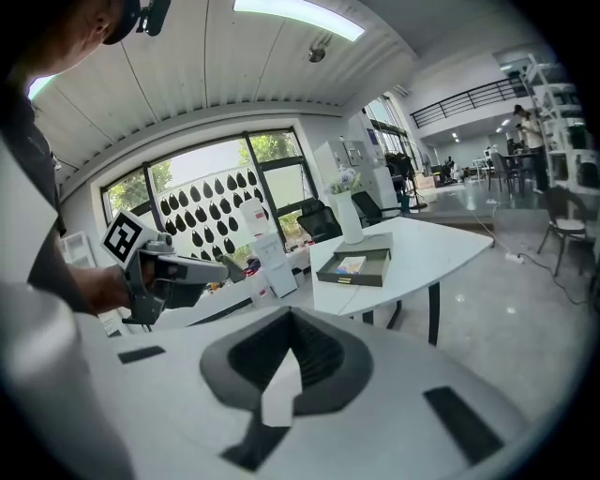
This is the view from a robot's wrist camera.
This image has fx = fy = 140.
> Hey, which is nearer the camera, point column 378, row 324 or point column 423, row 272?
Point column 423, row 272
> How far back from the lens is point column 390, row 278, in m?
0.37 metres
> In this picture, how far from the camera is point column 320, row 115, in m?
2.30 metres
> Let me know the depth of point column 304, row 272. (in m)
2.22 metres
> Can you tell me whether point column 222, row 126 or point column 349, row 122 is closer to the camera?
Point column 222, row 126
